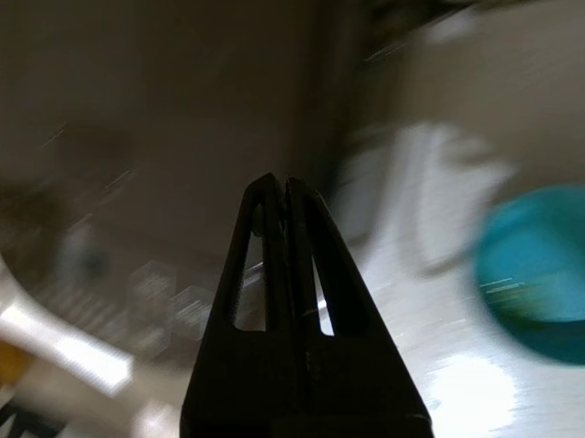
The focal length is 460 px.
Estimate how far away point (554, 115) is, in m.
0.308
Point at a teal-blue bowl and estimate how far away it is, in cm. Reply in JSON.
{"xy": [575, 266], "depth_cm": 30.2}
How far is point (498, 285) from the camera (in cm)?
32.4
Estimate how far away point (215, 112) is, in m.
0.228
